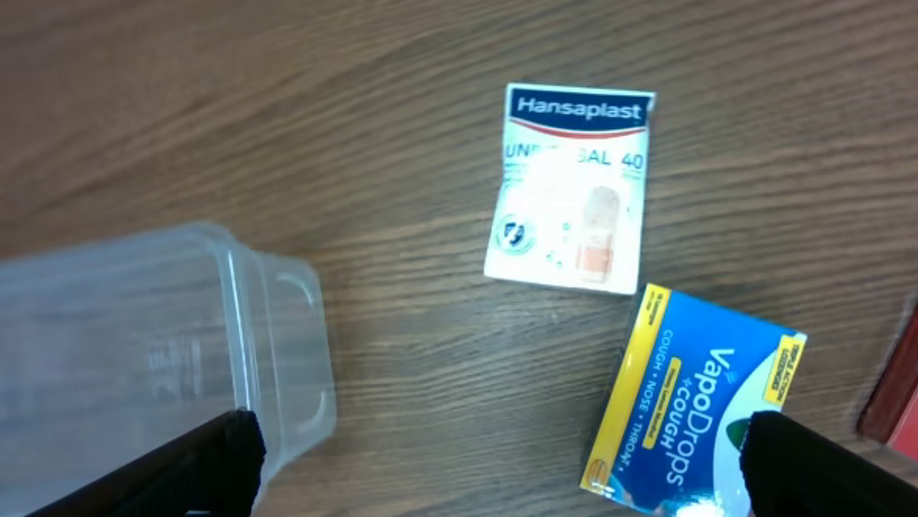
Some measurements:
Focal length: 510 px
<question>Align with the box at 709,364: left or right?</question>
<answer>right</answer>
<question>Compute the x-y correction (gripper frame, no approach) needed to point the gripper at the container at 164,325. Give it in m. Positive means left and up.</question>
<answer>+0.222, -0.112</answer>
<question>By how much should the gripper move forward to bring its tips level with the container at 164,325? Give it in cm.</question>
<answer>21.2</answer>
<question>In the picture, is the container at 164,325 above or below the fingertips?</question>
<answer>above</answer>
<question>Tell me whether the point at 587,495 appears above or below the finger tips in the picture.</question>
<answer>below</answer>
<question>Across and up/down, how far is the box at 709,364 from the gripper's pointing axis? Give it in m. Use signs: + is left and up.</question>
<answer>-0.106, -0.084</answer>
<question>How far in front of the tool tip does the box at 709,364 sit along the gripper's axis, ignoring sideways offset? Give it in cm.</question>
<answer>13.5</answer>
